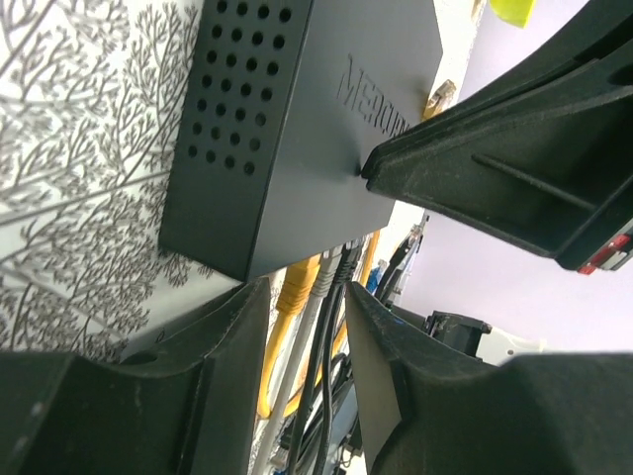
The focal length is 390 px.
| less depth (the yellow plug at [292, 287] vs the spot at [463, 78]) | yellow plug at [292, 287] |
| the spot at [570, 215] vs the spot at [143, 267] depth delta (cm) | 5 |
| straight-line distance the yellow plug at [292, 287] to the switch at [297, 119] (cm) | 9 |
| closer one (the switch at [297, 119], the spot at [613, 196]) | switch at [297, 119] |
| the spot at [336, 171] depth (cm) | 12 |
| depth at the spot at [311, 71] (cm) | 8 |
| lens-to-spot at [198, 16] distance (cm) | 8 |
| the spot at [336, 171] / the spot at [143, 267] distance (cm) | 6 |
